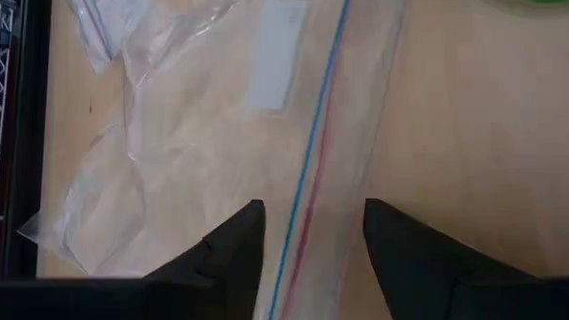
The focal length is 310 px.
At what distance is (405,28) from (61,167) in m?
0.280

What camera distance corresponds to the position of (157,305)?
3.6 cm

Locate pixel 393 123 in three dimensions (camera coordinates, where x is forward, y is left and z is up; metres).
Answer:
(0.106, -0.038, 0.013)

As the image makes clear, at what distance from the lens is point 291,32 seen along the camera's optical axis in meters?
0.137

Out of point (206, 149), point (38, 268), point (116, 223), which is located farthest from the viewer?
point (38, 268)

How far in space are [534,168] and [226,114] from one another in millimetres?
124

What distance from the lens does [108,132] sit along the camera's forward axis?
22.4cm

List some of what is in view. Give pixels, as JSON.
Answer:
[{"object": "clear zip bag", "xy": [222, 108]}]

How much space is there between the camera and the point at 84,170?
23.8 centimetres

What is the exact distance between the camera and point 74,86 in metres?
0.268

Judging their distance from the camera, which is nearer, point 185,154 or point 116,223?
point 185,154

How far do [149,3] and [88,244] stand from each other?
172 millimetres

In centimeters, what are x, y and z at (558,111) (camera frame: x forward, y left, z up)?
(8.1, -7.4, 1.3)

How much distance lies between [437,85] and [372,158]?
0.032 meters

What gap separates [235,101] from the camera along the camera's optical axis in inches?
5.99

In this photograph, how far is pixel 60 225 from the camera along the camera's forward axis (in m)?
0.249

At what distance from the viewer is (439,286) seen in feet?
0.204

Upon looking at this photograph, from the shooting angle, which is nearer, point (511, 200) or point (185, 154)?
point (511, 200)
